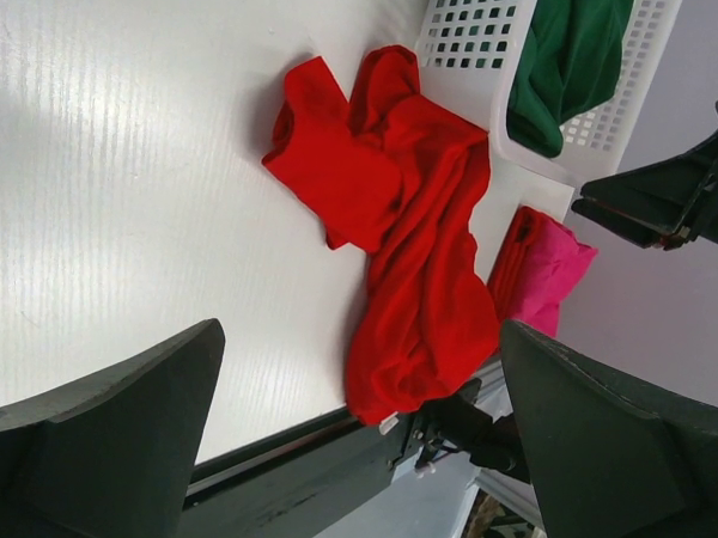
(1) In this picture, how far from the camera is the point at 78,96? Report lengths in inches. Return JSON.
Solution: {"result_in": 8.3}
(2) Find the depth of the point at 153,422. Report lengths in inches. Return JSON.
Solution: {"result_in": 4.0}
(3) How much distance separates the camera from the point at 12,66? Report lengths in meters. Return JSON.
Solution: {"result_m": 0.190}
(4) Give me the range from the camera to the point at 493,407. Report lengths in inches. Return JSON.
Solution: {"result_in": 34.4}
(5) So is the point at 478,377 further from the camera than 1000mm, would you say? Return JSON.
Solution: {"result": false}
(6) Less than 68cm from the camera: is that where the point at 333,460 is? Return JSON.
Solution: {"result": true}
